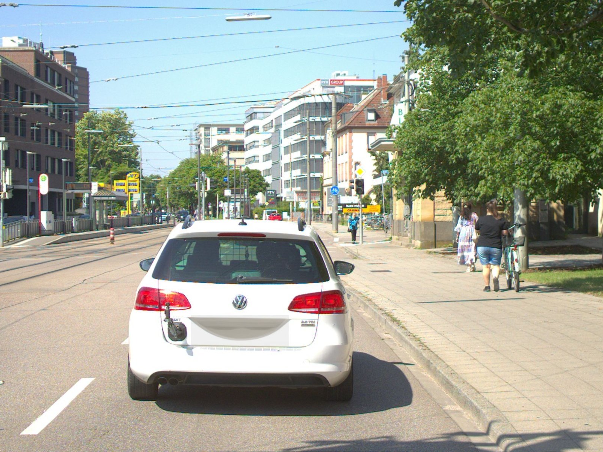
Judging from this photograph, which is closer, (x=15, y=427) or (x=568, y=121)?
(x=15, y=427)

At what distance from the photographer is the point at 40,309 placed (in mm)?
19866

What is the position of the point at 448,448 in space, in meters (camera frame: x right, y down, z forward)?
(0.94, 1.41, 8.25)

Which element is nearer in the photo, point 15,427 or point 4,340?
point 15,427

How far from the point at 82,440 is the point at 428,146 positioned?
1399 inches

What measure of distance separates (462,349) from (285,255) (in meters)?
4.38

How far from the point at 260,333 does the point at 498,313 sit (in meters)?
8.84

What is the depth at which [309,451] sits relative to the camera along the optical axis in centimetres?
808

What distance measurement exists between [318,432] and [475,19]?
12.5 metres

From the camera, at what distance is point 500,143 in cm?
3077

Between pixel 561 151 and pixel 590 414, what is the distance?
21009 millimetres

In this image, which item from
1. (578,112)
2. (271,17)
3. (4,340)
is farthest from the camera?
(271,17)

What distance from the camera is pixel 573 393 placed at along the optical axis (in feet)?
32.5

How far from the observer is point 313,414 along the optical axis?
9.48 metres

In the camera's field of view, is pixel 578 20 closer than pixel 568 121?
Yes

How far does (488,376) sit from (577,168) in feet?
60.4

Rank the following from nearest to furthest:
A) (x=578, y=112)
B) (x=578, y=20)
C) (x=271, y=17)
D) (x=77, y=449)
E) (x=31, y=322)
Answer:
(x=77, y=449), (x=31, y=322), (x=578, y=20), (x=578, y=112), (x=271, y=17)

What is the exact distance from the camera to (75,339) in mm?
14984

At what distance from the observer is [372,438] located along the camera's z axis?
8.62 metres

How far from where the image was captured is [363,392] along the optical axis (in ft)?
35.3

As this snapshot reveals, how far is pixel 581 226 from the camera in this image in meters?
49.6

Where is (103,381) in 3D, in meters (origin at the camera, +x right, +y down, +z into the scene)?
(-1.73, 1.35, 11.23)

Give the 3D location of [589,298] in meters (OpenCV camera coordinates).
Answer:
(4.28, 1.06, 19.24)
